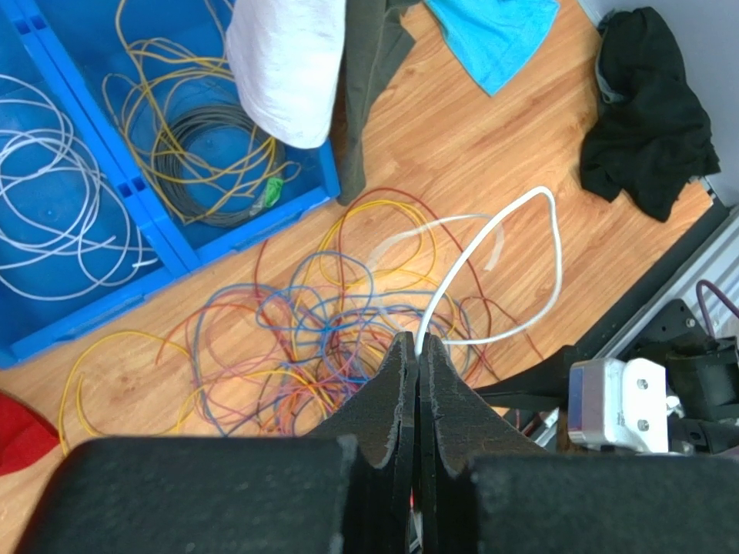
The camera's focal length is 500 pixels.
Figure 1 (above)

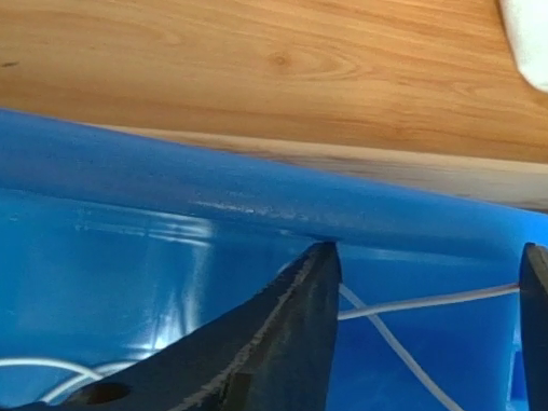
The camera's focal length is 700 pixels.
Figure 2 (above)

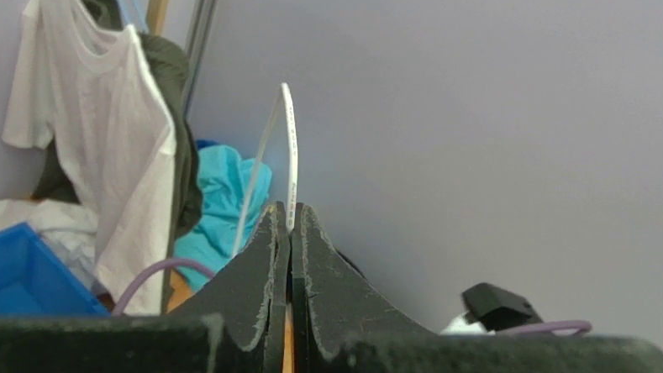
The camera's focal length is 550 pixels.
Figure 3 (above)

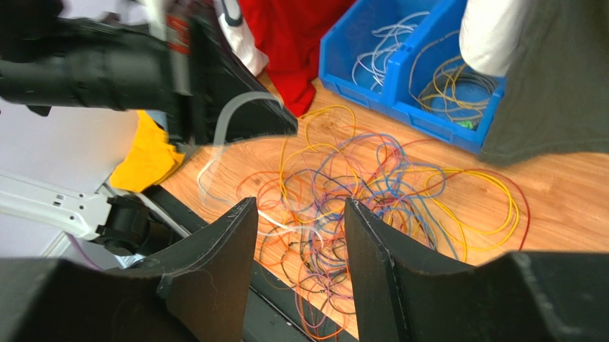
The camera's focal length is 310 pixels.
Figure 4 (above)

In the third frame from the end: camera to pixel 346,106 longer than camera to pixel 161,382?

Yes.

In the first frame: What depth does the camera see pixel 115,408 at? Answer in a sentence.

Relative to the camera, pixel 115,408 sits at a depth of 47.3 cm.

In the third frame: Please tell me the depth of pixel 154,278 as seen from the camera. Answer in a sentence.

Along the camera's viewing axis, pixel 154,278 is 59.0 cm out.

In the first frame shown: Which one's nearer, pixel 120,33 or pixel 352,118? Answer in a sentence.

Measured from the camera, the closer of pixel 120,33 and pixel 352,118 is pixel 352,118.

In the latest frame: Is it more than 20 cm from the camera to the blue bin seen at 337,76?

Yes.

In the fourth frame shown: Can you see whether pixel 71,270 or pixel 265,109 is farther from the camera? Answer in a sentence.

Of pixel 71,270 and pixel 265,109, the one farther from the camera is pixel 265,109.

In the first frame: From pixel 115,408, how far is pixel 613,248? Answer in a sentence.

From pixel 115,408 to pixel 613,248 it is 57.1 cm.

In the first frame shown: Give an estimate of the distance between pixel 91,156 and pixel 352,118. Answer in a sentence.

The actual distance between pixel 91,156 and pixel 352,118 is close to 26.9 cm.

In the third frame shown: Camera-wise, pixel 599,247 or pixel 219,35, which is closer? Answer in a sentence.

Comparing how far pixel 599,247 and pixel 219,35 are from the camera, the nearer is pixel 599,247.

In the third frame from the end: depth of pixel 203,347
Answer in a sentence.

The distance from the camera to pixel 203,347 comes out to 9.4 cm.

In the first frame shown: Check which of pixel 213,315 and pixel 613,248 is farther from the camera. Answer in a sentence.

From the camera's viewpoint, the farther of pixel 213,315 and pixel 613,248 is pixel 613,248.

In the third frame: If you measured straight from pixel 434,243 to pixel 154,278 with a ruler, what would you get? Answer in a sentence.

The straight-line distance between pixel 434,243 and pixel 154,278 is 50.9 cm.

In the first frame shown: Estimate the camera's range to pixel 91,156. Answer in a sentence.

The depth of pixel 91,156 is 48.8 cm.

